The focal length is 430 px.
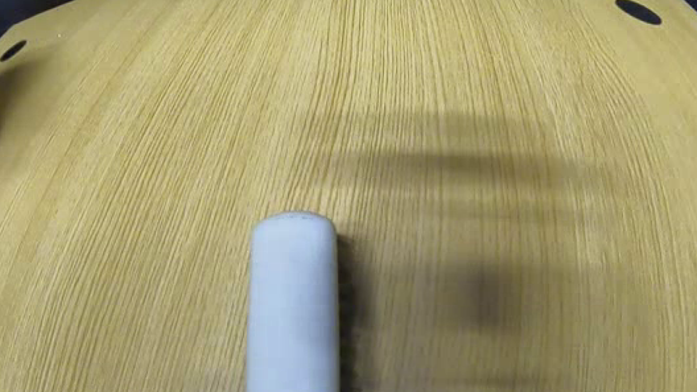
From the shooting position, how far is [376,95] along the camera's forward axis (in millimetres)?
255

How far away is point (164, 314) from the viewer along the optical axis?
189 millimetres

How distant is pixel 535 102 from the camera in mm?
242

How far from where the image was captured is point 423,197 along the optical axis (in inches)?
8.34

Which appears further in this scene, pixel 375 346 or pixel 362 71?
pixel 362 71

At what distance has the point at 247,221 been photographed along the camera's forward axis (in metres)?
0.215

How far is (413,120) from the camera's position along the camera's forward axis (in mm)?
241

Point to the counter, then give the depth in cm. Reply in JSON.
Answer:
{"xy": [164, 173], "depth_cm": 24.1}

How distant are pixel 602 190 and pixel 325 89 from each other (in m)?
0.179

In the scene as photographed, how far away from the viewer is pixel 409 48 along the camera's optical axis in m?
0.280

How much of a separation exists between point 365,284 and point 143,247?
12.5 centimetres

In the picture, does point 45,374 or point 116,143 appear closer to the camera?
point 45,374

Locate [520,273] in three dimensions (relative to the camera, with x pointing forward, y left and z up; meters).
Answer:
(0.184, -0.082, -0.038)

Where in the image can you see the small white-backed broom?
(289, 358)

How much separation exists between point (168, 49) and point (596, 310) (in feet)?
1.207

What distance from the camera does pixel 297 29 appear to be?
30.8cm

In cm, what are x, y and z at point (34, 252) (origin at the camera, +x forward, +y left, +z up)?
(22.1, 20.5, -3.5)

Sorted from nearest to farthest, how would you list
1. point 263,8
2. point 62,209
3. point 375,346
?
point 375,346 < point 62,209 < point 263,8

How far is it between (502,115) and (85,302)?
0.272 meters
